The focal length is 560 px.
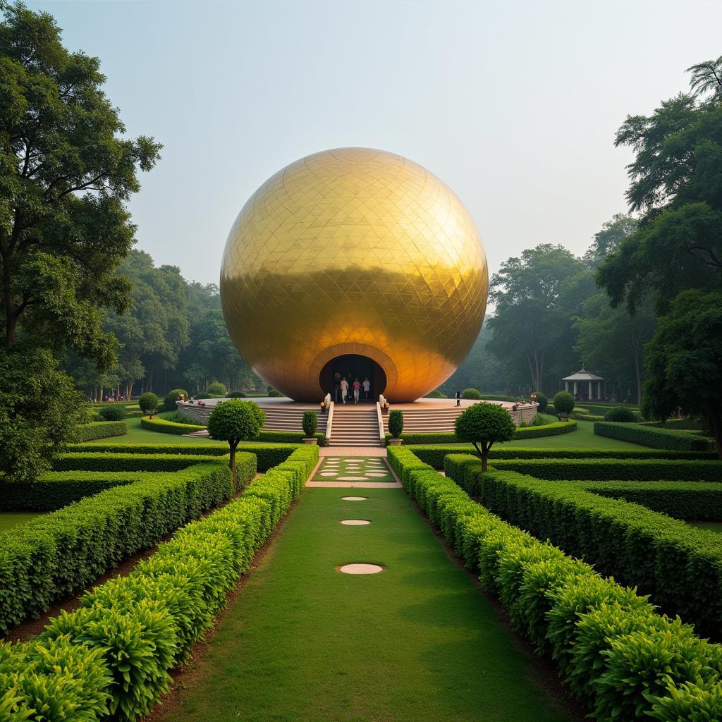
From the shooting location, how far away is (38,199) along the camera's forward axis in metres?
13.1

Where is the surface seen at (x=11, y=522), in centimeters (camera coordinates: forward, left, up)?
(1128, 699, -324)

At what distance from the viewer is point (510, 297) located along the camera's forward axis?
74250mm

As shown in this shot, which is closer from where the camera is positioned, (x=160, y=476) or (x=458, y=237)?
(x=160, y=476)

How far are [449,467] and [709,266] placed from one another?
1793 cm

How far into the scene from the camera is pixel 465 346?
30.8 metres

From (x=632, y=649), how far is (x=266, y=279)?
2493 centimetres

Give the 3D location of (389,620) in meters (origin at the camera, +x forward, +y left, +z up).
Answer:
(6.17, -0.31, -2.84)

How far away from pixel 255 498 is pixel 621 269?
23.9 metres

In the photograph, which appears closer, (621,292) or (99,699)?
(99,699)

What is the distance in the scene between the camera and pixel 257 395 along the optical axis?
53.6 metres

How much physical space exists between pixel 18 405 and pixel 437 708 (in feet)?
37.0

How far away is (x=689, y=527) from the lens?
7.27m

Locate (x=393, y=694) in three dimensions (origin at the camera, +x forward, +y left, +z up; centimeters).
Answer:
(461, -27, -273)

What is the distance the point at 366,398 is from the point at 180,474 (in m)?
24.1

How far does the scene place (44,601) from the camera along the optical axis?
6.69 metres

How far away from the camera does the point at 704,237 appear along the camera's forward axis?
76.5 ft

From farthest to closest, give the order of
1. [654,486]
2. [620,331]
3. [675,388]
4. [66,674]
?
[620,331] > [675,388] > [654,486] > [66,674]

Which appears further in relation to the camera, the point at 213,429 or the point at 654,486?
the point at 213,429

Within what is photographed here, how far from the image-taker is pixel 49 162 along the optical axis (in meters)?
13.6

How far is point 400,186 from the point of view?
93.5 ft

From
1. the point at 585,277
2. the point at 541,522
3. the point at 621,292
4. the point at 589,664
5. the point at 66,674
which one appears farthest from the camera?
the point at 585,277

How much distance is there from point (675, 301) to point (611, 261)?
8572 mm
